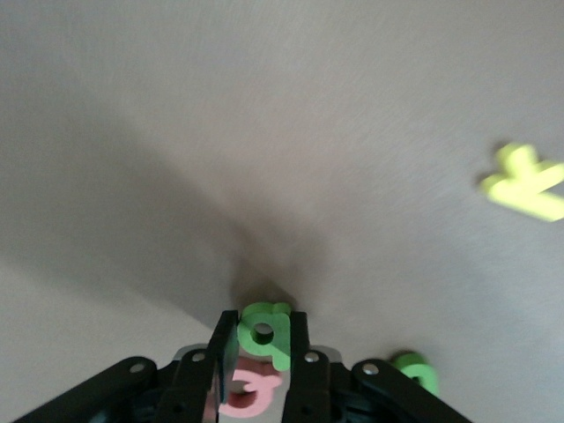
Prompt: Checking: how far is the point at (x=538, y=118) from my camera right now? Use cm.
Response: 13.2cm

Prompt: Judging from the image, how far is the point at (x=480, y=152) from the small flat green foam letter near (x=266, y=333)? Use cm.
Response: 12.2cm

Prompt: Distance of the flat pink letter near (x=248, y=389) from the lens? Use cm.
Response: 17.0cm

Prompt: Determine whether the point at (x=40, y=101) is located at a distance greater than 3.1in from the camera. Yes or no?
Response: yes

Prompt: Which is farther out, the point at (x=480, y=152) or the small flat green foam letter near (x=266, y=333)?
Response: the small flat green foam letter near (x=266, y=333)

